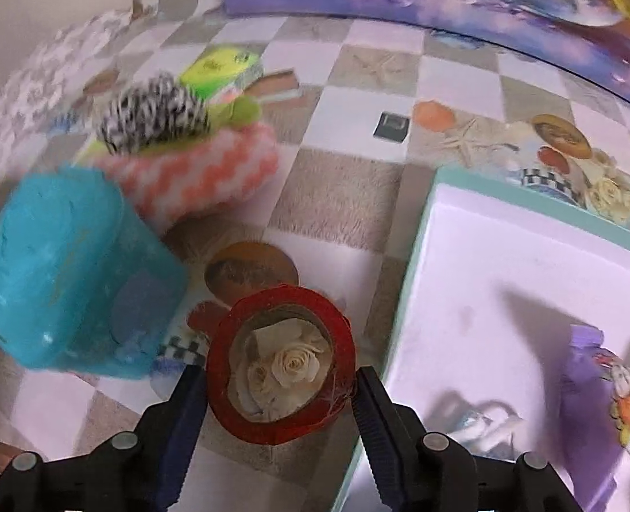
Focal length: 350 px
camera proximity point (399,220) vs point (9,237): Point (9,237)
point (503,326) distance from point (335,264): 9.4 cm
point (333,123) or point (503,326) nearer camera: Point (503,326)
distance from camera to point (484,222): 17.9 cm
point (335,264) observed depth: 18.3 cm
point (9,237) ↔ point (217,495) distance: 15.6 cm
